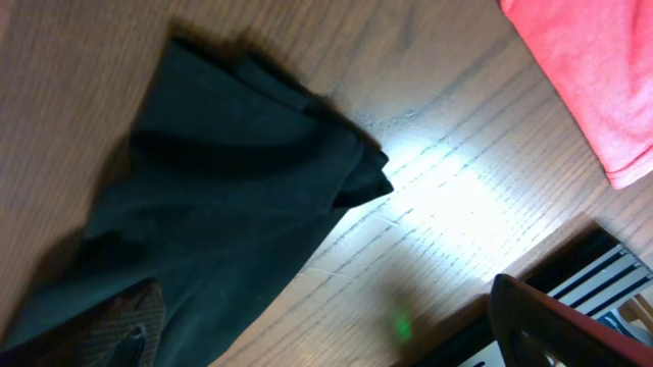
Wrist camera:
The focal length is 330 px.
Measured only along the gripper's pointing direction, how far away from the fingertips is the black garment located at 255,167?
4.7 in.
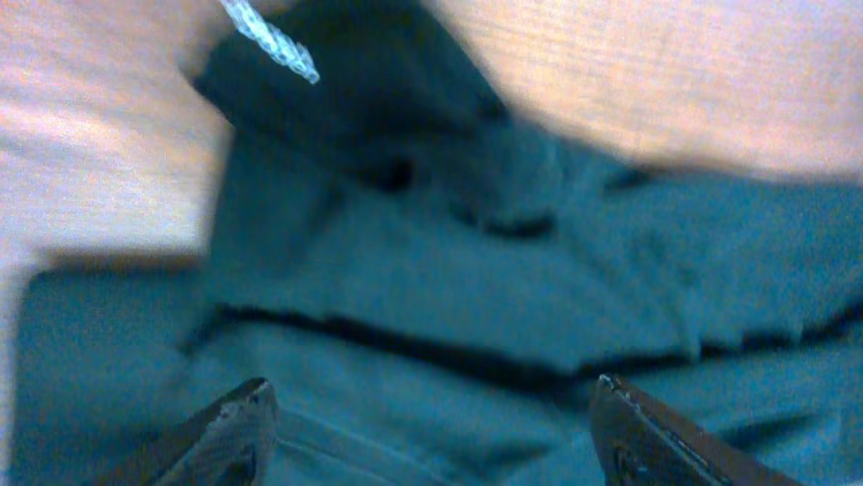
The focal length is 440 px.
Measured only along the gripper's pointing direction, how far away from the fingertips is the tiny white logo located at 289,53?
5.5 in.
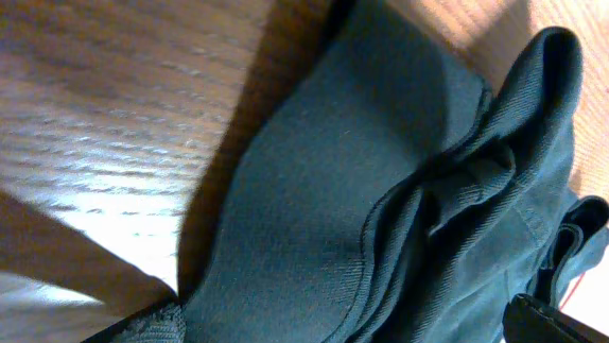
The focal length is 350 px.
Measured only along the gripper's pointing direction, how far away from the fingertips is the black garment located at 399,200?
1.4 in.
